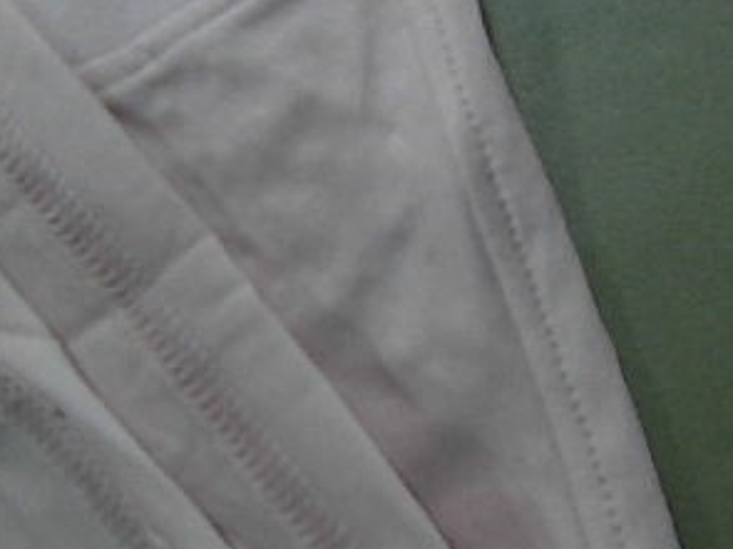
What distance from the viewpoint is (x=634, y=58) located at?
156 millimetres

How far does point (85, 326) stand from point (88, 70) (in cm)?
3.8

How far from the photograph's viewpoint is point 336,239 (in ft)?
0.539

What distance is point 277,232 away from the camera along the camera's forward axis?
0.167m

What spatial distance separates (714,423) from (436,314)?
4.0 cm

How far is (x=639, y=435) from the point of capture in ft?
0.499

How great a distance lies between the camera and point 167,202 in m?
0.171

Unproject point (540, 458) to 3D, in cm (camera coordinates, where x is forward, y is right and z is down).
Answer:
(15.5, 2.4, 2.5)

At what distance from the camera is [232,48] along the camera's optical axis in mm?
169

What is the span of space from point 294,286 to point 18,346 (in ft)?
0.141

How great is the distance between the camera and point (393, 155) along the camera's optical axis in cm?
16.2

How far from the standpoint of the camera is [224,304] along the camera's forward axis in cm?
16.8

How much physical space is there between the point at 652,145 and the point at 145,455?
84 mm

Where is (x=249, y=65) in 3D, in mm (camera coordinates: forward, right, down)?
(169, -17, -31)

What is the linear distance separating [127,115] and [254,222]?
2.6 centimetres

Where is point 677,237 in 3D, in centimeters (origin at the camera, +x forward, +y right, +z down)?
(15.3, 4.2, -0.5)

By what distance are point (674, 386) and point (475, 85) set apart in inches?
1.95

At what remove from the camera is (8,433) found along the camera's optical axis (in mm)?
175
